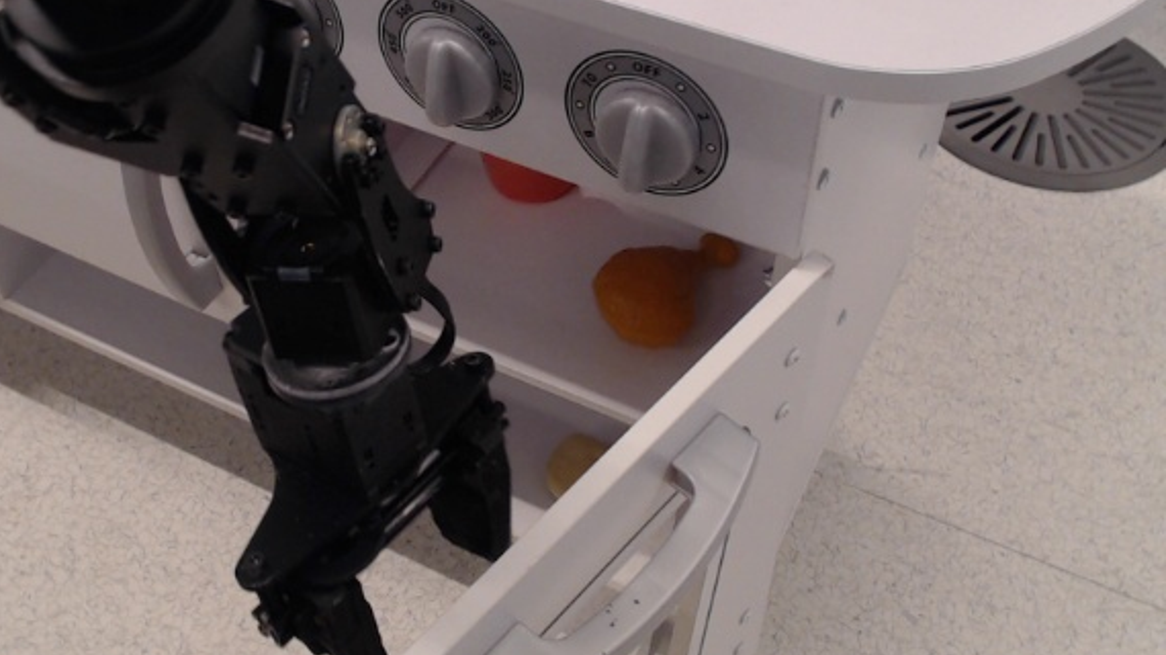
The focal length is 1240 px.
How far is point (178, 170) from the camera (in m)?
0.279
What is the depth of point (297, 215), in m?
0.325
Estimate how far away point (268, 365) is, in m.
0.331
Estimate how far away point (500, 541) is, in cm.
40.7
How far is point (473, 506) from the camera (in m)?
0.397
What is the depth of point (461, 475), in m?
0.391
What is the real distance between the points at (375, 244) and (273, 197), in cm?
2.7
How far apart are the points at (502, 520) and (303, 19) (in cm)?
19.4
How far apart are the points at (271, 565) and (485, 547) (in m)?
0.093
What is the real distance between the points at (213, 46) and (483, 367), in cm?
18.2
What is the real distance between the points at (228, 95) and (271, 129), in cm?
1.3
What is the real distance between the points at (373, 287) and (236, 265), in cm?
3.5
